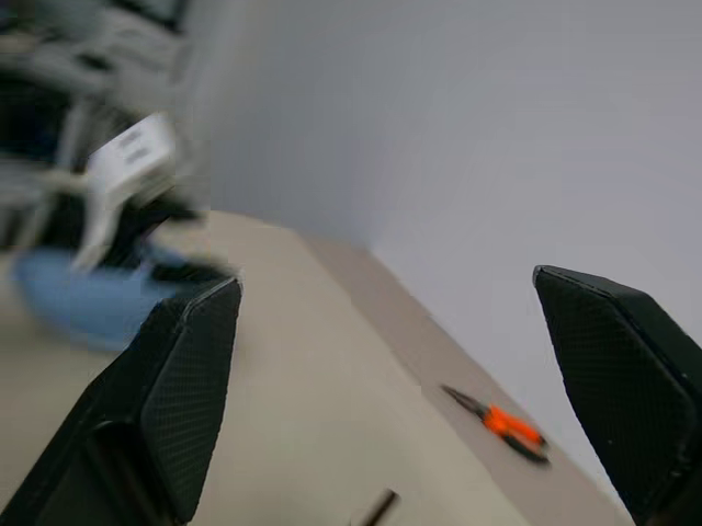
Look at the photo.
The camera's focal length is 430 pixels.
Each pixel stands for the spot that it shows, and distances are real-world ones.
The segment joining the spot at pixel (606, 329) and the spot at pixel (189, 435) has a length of seven centimetres.
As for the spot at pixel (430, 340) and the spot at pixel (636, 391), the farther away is the spot at pixel (430, 340).
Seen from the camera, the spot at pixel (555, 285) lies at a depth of nine centimetres.
